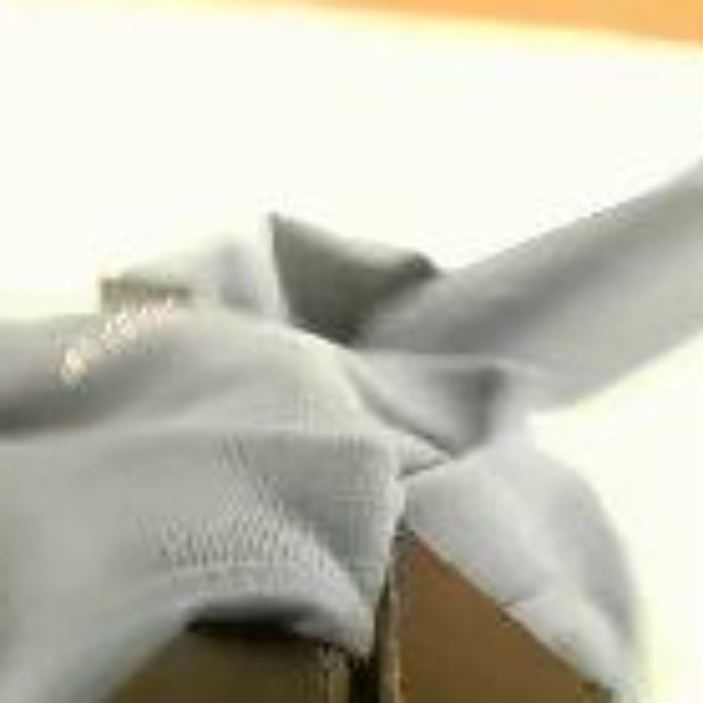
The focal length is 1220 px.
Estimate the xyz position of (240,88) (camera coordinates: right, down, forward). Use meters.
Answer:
(-0.065, -0.153, 0.711)

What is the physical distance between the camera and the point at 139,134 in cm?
66.2

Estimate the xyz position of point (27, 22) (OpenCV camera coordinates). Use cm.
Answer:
(-17.4, -17.7, 66.1)

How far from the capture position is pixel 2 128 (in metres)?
0.619

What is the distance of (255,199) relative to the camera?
0.671 meters

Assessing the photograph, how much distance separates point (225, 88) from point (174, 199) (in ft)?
0.307

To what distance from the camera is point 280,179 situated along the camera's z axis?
2.259ft

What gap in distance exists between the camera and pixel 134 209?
635 millimetres

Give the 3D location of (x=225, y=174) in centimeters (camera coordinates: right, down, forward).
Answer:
(-6.9, -9.7, 67.3)

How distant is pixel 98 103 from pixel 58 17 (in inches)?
2.30

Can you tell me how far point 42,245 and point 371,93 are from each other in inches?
9.90

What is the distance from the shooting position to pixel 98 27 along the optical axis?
686 millimetres

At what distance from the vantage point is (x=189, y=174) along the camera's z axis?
66.3 centimetres

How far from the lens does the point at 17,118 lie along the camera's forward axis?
0.627 meters

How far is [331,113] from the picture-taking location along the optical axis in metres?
0.739

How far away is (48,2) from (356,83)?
193mm

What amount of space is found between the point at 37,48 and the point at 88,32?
0.036 metres
